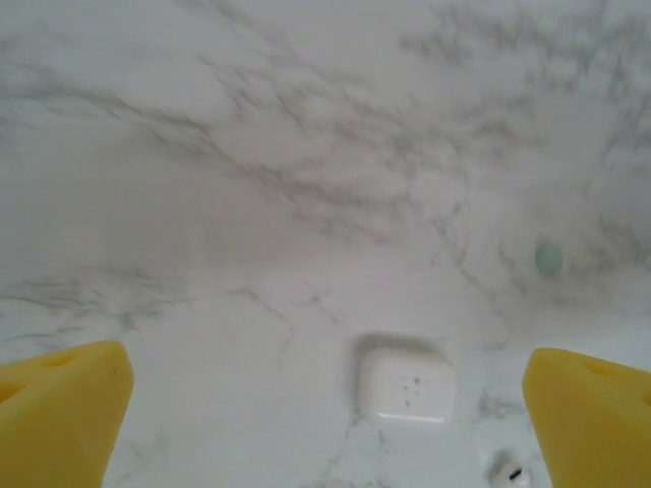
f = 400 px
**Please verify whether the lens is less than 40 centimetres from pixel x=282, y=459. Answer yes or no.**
yes

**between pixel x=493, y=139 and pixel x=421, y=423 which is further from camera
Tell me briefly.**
Pixel x=493, y=139, by depth.

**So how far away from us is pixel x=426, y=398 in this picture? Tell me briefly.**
22.2 centimetres or so.

